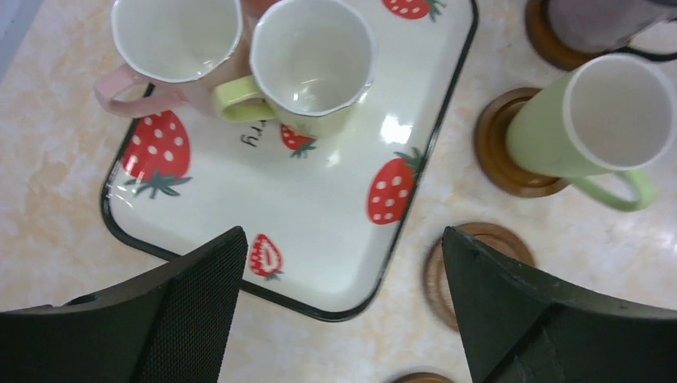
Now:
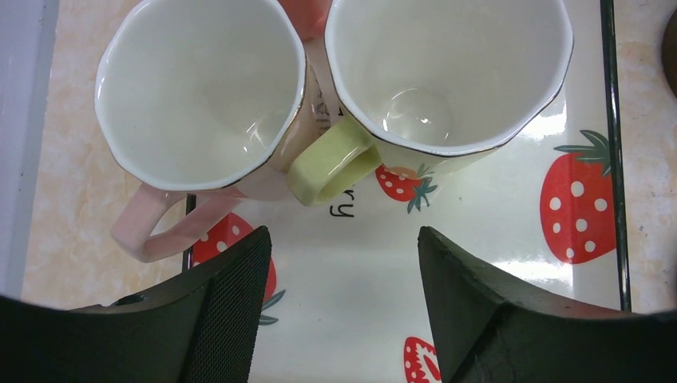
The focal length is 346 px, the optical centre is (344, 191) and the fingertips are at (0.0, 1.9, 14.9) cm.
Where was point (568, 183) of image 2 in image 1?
[393, 176]
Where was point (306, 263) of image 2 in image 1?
[213, 166]
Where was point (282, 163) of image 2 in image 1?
[210, 85]
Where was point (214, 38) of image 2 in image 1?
out of view
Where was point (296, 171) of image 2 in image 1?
[216, 93]
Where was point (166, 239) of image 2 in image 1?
[124, 106]
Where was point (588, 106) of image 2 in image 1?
[423, 134]
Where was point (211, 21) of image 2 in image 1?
out of view
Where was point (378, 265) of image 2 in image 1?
[261, 185]
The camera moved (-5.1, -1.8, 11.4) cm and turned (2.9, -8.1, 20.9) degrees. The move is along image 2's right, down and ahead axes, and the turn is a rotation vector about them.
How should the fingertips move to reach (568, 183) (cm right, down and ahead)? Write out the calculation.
In image 1: (393, 176)
Lens distortion: small
With the camera's turn undone = (393, 176) rotated by (-2.9, 8.1, -20.9) degrees = (437, 167)
Shift in x = 437 − 568 = -131 px
Pixels from centre = 437 − 344 = 93 px
Depth = (focal length × move right − pixels from centre × move ahead) ÷ shift = (346 × (-5.1) − 93 × 11.4) ÷ (-131) = (-1764.6 − 1060.2) ÷ (-131) = -2824.8 ÷ (-131) = 21.6 cm
Right of the camera ≈ 14.2 cm
Down from the camera ≈ -0.5 cm
From the fingertips = (right, down, depth) − fingertips = (14.2, -0.5, 21.6) − (0.0, 1.9, 14.9) = (14.2, -2.4, 6.7) cm
Is that point where the fingertips would close? no
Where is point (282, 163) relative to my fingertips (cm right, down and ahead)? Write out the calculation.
In image 1: (210, 85)
Lens distortion: small
With the camera's turn undone = (210, 85) rotated by (-2.9, 8.1, -20.9) degrees = (240, 151)
Shift in x = 240 − 282 = -42 px
Pixels from centre = 240 − 344 = -104 px
Depth = (focal length × move right − pixels from centre × move ahead) ÷ shift = (346 × (-5.1) − (-104) × 11.4) ÷ (-42) = (-1764.6 − (-1185.6)) ÷ (-42) = -579 ÷ (-42) = 13.8 cm
Right of the camera = (x − centre x) × depth ÷ focal length = (282 − 344) × 13.8 ÷ 346 = -2.5 cm
Down from the camera = (y − centre y) × depth ÷ focal length = (163 − 191) × 13.8 ÷ 346 = -1.1 cm
From the fingertips = (right, down, depth) − fingertips = (-2.5, -1.1, 13.8) − (0.0, 1.9, 14.9) = (-2.5, -3.0, -1.1) cm
Is that point where the fingertips would close? no
